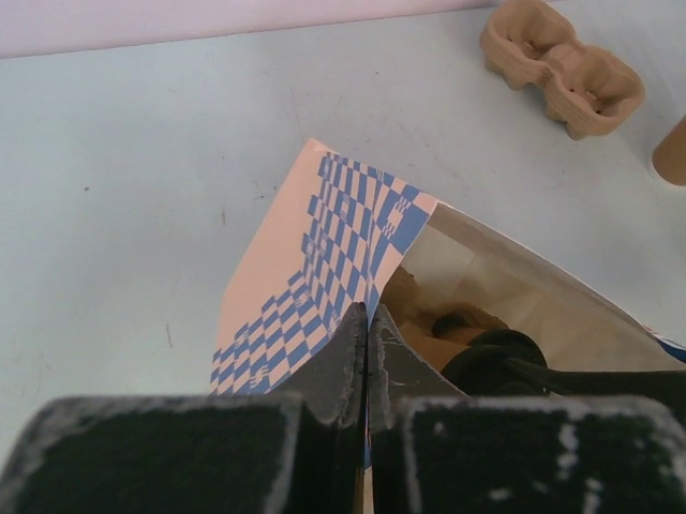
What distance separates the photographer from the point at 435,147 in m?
0.578

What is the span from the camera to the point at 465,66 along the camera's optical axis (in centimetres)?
63.0

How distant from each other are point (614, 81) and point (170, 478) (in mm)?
685

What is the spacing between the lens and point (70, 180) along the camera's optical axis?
534mm

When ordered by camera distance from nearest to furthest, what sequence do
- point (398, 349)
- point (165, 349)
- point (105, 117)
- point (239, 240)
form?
1. point (398, 349)
2. point (165, 349)
3. point (239, 240)
4. point (105, 117)

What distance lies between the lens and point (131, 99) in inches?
22.76

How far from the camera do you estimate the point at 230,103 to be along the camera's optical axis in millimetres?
585

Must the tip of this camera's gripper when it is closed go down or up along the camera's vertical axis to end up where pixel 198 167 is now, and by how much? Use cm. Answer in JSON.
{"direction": "up", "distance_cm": 12.3}

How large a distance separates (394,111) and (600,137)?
283mm

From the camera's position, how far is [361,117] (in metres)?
0.588

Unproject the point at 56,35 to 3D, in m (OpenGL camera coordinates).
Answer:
(-0.344, 0.267, -0.575)

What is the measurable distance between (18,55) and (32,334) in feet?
1.172

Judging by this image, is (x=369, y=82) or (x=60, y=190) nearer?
(x=60, y=190)

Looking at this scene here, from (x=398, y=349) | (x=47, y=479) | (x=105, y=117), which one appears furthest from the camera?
(x=105, y=117)

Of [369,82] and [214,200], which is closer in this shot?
[214,200]

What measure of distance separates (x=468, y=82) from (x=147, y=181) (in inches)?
16.96

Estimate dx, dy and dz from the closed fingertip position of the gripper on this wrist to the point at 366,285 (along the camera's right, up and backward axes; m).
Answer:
(-0.001, 0.009, -0.003)

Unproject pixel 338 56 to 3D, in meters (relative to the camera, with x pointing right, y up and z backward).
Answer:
(-0.005, 0.271, -0.622)

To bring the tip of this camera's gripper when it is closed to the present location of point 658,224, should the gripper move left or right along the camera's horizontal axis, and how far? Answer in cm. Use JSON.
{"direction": "right", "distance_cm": 39.4}

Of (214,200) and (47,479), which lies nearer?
(47,479)

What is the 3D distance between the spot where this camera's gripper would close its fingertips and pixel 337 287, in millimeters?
28

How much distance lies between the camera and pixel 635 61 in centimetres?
65.5

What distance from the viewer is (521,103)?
24.14 inches

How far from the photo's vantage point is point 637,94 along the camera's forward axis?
1.786 ft

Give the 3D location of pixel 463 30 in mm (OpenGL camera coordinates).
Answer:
(175, 328, -654)

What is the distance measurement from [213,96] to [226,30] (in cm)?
10.4

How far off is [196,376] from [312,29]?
0.476m
